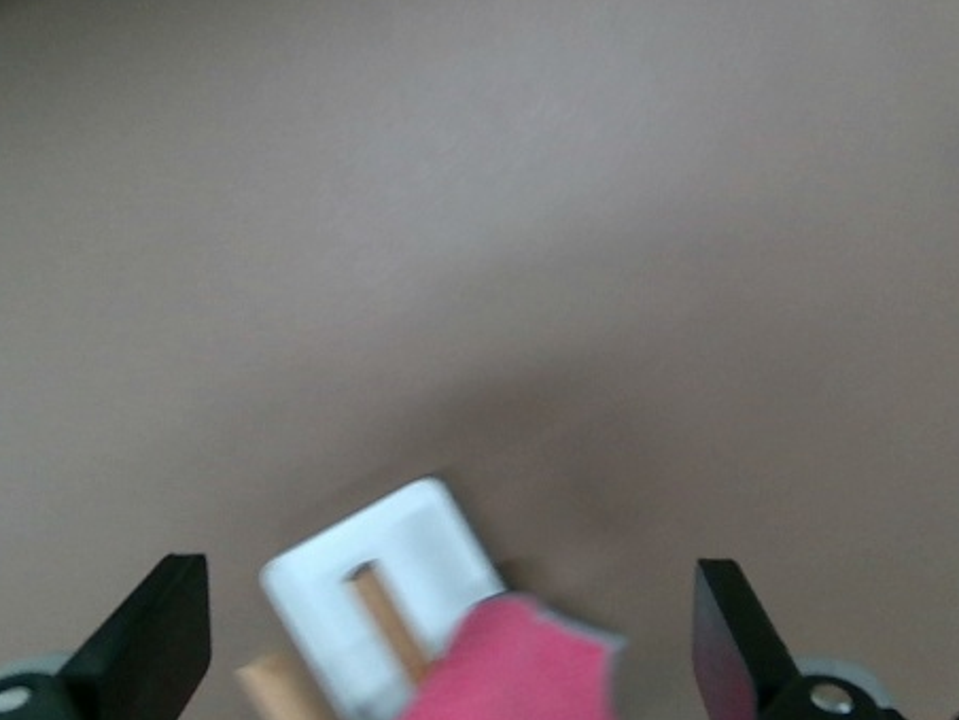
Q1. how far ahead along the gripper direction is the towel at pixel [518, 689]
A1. Around 197 mm forward.

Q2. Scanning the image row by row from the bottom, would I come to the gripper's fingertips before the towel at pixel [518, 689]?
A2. No.

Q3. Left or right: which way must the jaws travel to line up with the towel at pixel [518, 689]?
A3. Right, judging by the image.

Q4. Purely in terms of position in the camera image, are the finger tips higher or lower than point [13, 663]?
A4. The finger tips are higher in the camera image.

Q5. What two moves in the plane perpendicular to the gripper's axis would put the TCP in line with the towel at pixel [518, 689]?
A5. You'd move 14 mm right and 150 mm down.

